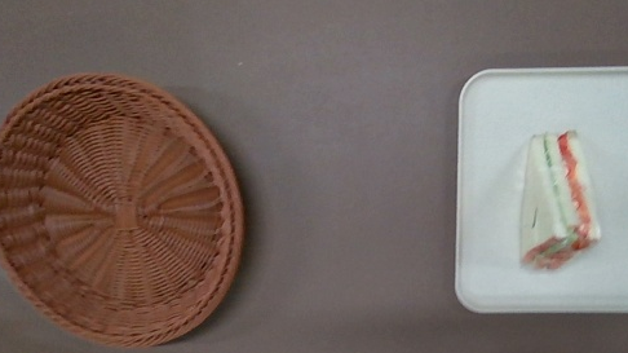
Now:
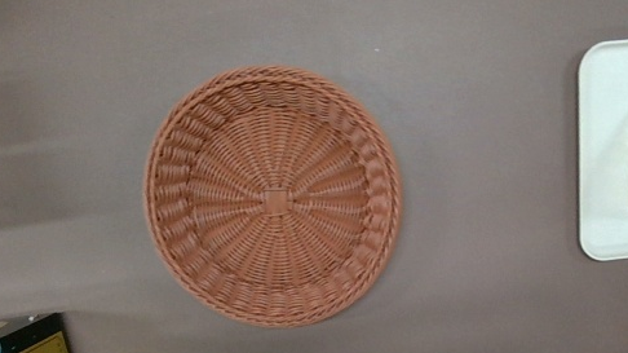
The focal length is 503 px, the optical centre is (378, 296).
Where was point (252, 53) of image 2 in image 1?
[111, 59]
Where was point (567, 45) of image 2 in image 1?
[450, 71]
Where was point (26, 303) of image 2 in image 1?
out of view
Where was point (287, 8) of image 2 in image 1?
[147, 14]
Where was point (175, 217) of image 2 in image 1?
[21, 222]
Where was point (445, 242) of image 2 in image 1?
[307, 274]
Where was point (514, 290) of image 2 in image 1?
[383, 333]
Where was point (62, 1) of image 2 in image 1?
out of view
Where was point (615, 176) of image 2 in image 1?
[501, 219]
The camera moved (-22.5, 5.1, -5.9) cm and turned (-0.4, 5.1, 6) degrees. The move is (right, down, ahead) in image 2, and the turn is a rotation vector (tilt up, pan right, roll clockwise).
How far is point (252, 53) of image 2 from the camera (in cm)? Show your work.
Same point in image 1: (111, 59)
Lens distortion: small
Corrected for the turn = (111, 59) rotated by (0.4, -5.1, -6) degrees = (24, 75)
Shift in x = 24 - 252 = -228 px
Pixels from centre = 24 - 378 = -354 px
Depth = (focal length * move right - pixels from centre * move ahead) / shift = (503 * (-22.5) - (-354) * (-5.9)) / (-228) = (-11317.5 - 2088.6) / (-228) = -13406.1 / (-228) = 58.8 cm
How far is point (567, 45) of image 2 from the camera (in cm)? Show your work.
Same point in image 1: (450, 71)
Lens distortion: small
Corrected for the turn = (450, 71) rotated by (0.4, -5.1, -6) degrees = (381, 64)
Shift in x = 381 - 567 = -186 px
Pixels from centre = 381 - 378 = 3 px
Depth = (focal length * move right - pixels from centre * move ahead) / shift = (503 * (-22.5) - 3 * (-5.9)) / (-186) = (-11317.5 - (-17.7)) / (-186) = -11299.8 / (-186) = 60.8 cm
